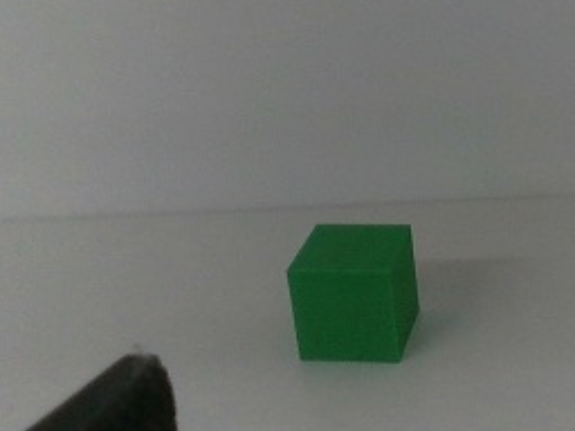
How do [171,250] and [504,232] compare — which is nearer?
[504,232]

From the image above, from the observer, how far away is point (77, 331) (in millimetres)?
574

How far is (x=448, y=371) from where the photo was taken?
1.592ft

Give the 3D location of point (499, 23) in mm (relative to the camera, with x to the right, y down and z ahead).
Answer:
(127, -116, 598)

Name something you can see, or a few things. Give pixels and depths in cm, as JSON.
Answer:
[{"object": "green cube", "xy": [353, 292], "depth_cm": 48.1}]

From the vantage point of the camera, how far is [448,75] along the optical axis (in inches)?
24.30

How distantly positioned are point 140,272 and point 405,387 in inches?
8.24

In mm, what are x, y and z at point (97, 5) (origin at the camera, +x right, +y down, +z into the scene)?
(-115, -129, 635)

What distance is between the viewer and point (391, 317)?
482 millimetres

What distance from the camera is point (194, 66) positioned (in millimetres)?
642

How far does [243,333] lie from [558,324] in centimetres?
16.5

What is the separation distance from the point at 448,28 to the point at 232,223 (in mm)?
190

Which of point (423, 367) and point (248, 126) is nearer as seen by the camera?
point (423, 367)

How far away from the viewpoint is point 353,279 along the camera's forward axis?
0.478 meters

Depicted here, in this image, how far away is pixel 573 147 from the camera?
0.624 meters

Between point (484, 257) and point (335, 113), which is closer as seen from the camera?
point (484, 257)

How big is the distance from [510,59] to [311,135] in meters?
0.137

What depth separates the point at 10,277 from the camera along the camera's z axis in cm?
64.3
